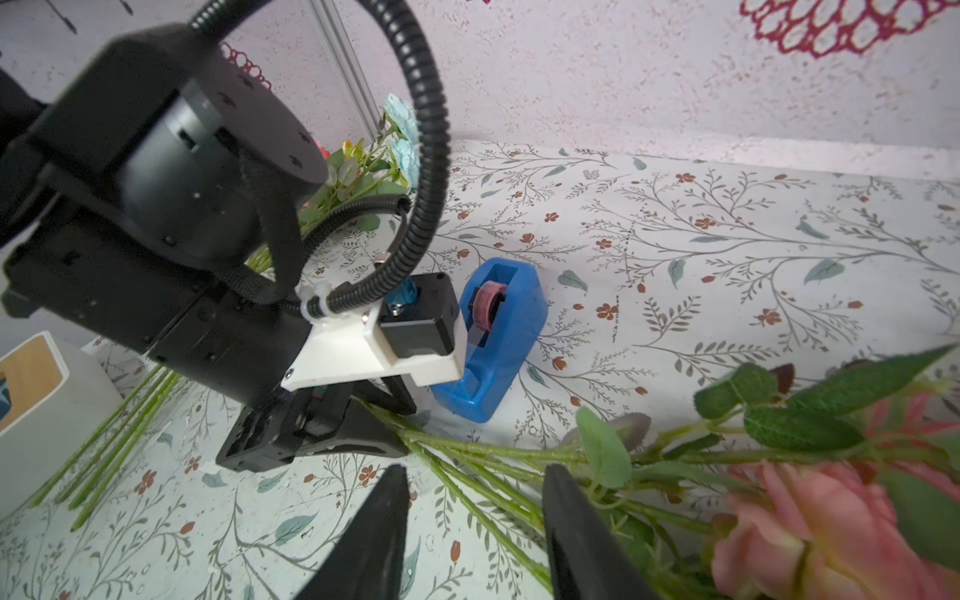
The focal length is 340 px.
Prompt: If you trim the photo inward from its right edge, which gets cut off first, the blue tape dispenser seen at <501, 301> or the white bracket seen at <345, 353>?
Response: the blue tape dispenser

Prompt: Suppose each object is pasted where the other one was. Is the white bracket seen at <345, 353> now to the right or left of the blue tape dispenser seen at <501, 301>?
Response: right

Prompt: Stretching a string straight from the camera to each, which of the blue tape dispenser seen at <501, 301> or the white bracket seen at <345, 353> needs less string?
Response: the white bracket

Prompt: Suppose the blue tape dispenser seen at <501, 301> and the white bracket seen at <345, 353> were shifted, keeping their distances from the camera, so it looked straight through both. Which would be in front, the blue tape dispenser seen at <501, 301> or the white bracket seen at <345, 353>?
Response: the white bracket

